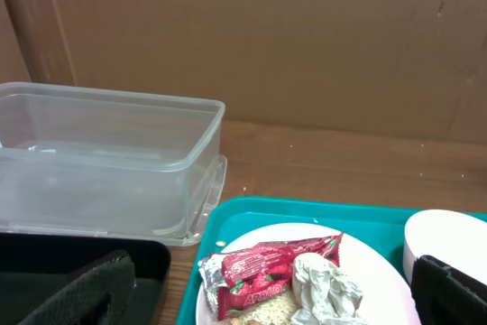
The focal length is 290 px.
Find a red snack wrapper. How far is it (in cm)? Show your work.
Position in the image: (258, 266)
Opposite edges: (264, 242), (286, 289)
Apparent size = sqrt((286 - 264)^2 + (289 - 242)^2) = 52 px
Actual size ≈ 4.2 cm
Depth = focal length * actual size / apparent size = 290 * 4.2 / 52 = 23.4 cm
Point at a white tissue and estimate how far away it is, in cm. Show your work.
Position in the image: (328, 293)
Opposite edges: (293, 288), (358, 288)
Apparent size = 358 - 293 = 65 px
Actual size ≈ 4.9 cm
Depth = focal length * actual size / apparent size = 290 * 4.9 / 65 = 21.9 cm
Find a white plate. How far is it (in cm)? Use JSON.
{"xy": [388, 306], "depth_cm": 26.0}
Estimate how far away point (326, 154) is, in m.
0.518
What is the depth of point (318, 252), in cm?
26.2
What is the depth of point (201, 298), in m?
0.242
